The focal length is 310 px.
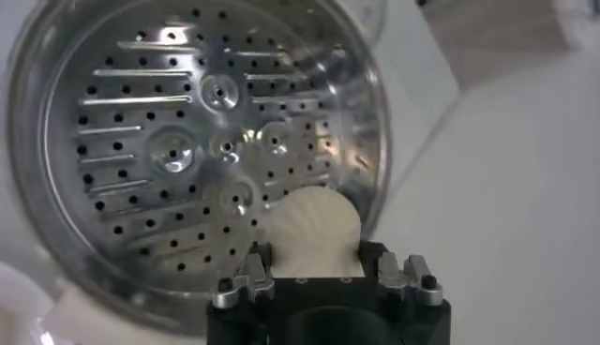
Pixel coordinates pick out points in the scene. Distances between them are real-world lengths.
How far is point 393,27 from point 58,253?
63.3 centimetres

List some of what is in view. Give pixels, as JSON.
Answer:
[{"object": "baozi", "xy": [314, 230]}]

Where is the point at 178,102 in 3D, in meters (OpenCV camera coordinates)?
(-0.113, -0.069, 0.280)

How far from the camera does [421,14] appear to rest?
650 millimetres

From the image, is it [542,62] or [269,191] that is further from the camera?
[542,62]

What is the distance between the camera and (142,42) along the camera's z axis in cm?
26.4

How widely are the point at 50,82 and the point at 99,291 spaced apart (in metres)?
0.154

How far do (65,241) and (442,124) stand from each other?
2.259 feet

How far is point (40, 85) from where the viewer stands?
0.691ft

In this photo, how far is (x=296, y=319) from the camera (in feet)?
0.437

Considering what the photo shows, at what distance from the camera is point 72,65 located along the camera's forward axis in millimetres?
235

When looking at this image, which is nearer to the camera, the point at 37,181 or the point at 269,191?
the point at 37,181

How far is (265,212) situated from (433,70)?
0.547 m

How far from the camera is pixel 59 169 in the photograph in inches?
9.17

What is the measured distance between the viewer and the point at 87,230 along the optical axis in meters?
0.246

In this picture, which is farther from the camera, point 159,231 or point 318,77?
point 318,77

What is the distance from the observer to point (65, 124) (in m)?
0.235

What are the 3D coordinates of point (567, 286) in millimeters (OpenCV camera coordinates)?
(299, 122, 344)
